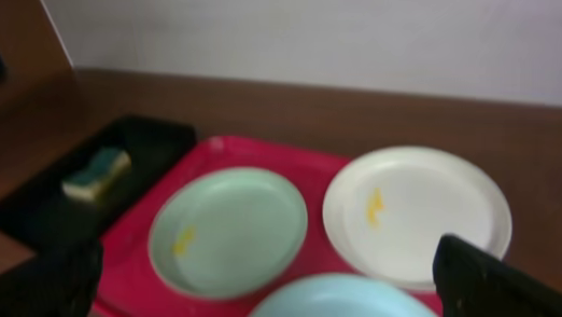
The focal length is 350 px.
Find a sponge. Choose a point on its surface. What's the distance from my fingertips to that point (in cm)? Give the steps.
Where the fingertips would meet: at (265, 250), depth: about 9.5 cm
Sponge: at (86, 183), depth: about 50.3 cm
Ahead = object depth - fingertip depth = 50.3 - 9.5 = 40.8 cm
Right of the fingertips: about -26.0 cm
Down from the fingertips: about 5.5 cm
Total distance = sqrt(ahead^2 + right^2 + down^2) = sqrt(40.8^2 + (-26.0)^2 + 5.5^2) = 48.7 cm
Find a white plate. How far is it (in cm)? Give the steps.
Pixel: (411, 194)
Edges: (337, 251), (490, 179)
Apparent size = sqrt((490 - 337)^2 + (251 - 179)^2) = 169 px
Actual size: about 18.6 cm
Depth = focal length * actual size / apparent size = 350 * 18.6 / 169 = 38.5 cm
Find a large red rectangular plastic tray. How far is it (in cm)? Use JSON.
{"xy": [134, 294], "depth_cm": 36.8}
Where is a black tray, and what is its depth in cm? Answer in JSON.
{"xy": [52, 221], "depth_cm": 48.2}
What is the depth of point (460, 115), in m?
0.556
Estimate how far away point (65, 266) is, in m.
0.078
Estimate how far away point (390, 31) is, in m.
0.599
